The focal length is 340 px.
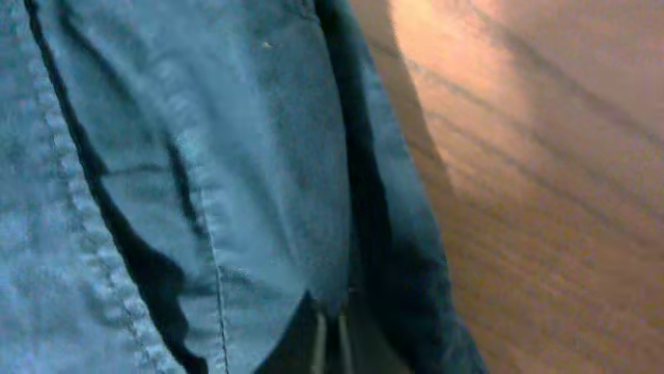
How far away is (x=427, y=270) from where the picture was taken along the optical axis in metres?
0.108

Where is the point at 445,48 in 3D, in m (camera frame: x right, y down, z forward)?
(0.041, -0.049, 0.119)

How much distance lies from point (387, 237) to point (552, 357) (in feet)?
0.224

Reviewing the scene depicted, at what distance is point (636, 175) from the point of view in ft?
0.365

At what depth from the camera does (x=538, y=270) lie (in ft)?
0.368

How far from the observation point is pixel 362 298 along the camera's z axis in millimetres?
109

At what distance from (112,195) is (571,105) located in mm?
163

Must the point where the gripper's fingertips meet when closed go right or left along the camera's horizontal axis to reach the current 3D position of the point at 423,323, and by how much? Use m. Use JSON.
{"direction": "right", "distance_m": 0.031}

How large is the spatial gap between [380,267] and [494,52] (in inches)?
3.33

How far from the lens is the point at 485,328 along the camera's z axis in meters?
0.113

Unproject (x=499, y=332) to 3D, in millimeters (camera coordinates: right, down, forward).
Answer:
(57, 49, 112)

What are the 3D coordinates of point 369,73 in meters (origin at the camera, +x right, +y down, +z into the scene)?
(0.014, -0.038, 0.115)

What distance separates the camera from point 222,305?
0.110m

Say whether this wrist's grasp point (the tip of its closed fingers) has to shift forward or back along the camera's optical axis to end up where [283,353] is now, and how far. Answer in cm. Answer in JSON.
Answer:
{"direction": "back", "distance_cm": 3.4}

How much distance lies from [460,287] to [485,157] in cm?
4.5

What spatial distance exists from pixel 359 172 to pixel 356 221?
0.053 ft

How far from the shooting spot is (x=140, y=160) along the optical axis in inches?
4.65

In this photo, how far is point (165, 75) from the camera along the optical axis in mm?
116

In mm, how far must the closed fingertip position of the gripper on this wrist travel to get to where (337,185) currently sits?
36

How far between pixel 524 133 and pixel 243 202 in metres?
0.098

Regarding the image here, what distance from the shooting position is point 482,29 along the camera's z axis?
0.388ft

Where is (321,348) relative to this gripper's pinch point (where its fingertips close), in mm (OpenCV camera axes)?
(-1, -1, -26)
